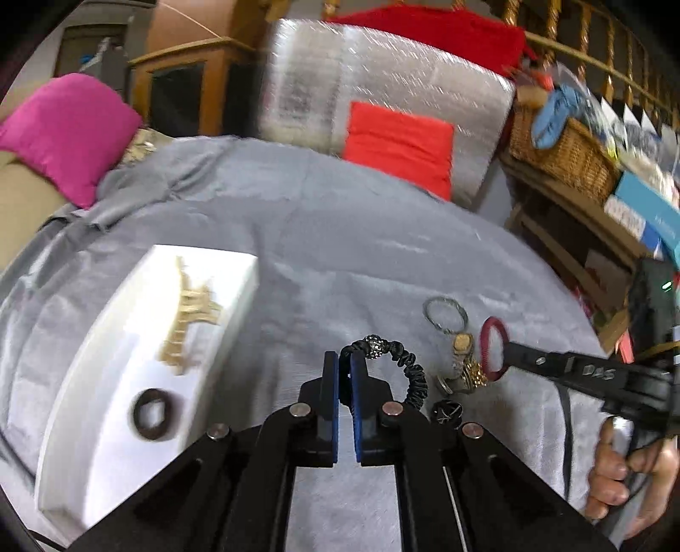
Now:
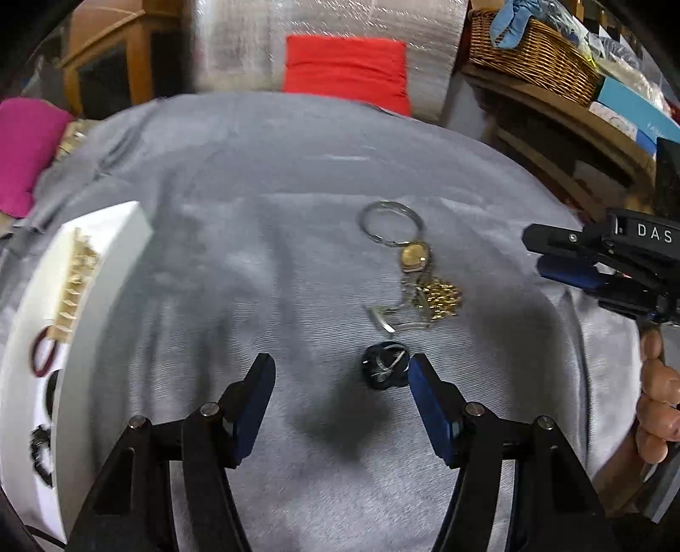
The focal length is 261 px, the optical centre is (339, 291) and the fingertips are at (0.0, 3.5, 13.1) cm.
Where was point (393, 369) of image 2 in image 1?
[451, 417]
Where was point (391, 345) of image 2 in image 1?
[449, 402]
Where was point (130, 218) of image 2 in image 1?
[250, 273]
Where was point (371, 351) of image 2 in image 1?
[438, 405]
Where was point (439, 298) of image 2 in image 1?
[477, 373]
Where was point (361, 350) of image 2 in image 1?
[430, 405]
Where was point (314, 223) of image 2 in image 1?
[391, 307]
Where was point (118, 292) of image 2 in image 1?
[234, 336]
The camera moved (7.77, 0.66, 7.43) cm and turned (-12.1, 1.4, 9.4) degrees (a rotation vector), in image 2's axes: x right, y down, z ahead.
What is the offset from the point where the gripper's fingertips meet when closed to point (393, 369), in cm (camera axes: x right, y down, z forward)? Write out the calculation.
Match in image 1: (451, 417)
Lens distortion: too large to triangulate
Depth by eye ≈ 14.7 cm
Right of the camera ≈ 3.2 cm
Down from the camera ≈ 4.6 cm
From the fingertips = (right, down, depth) - fingertips = (3.2, 4.6, 14.7) - (0.0, 3.5, 13.1) = (3.2, 1.1, 1.6) cm
Is that point where the fingertips would close? maybe
